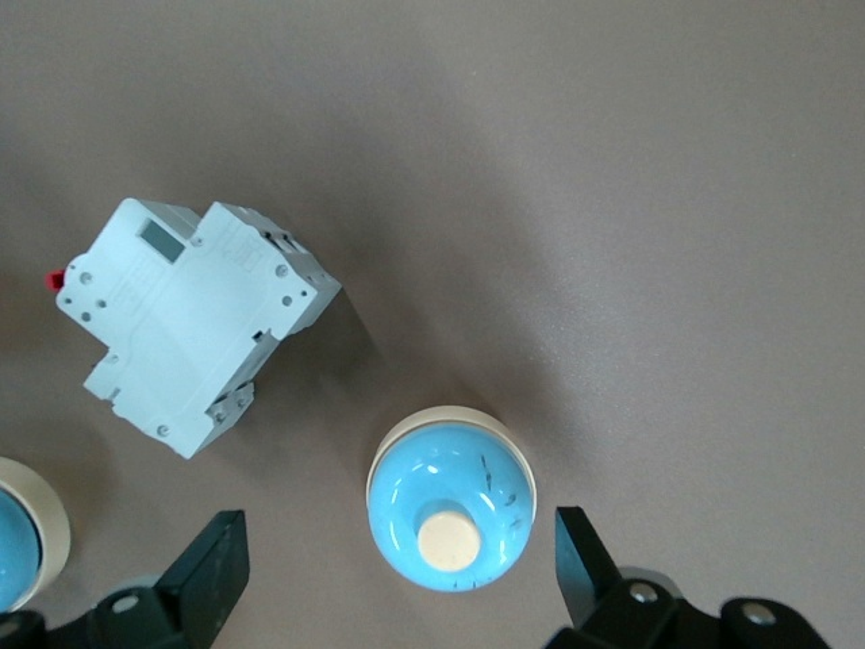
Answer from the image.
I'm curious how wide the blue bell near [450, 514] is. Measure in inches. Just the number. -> 2
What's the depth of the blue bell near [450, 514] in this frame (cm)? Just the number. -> 16
